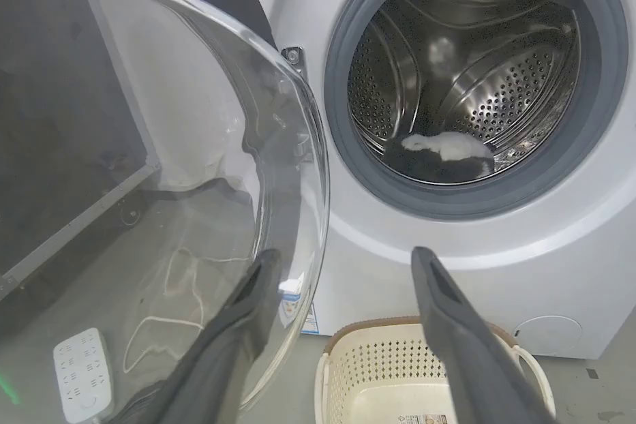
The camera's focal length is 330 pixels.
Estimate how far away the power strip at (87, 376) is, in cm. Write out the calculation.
Actual span ≈ 10.4 cm
Opposite edges: (58, 382), (109, 372)
Span in pixels = √((109 − 58)² + (382 − 372)²) = 52 px
Distance from the camera = focal length × actual span ÷ span in pixels = 330 × 10.4 ÷ 52 = 66.0 cm
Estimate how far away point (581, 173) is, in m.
0.41
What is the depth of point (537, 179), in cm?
43.1
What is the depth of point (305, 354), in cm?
67.8
